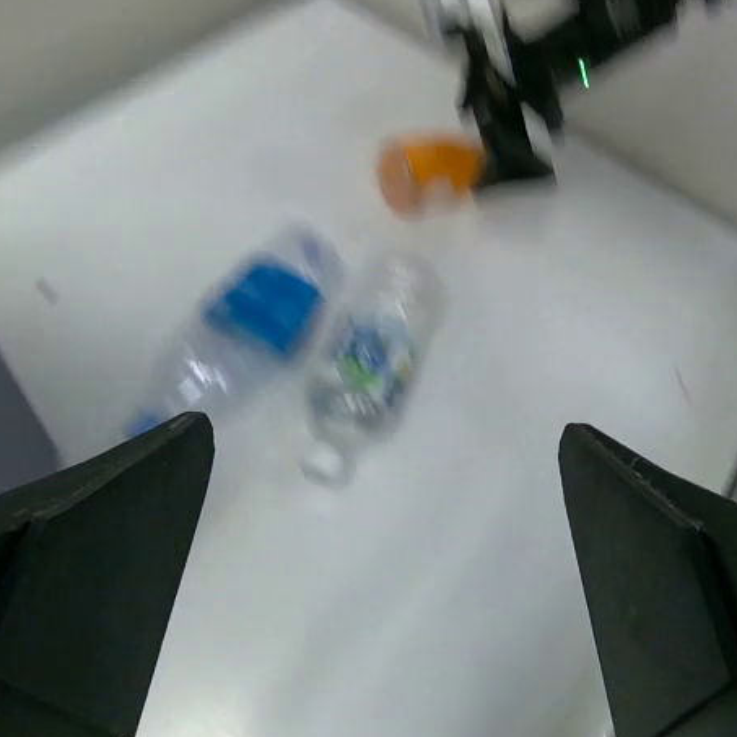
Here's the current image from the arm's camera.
i need the depth for the bottle near (363, 375)
Answer in cm. Reply in plain English. The estimated depth of the bottle near (363, 375) from the camera is 46.1 cm.
Quick one: is the bottle near (363, 375) under 4 cm wide? Yes or no? no
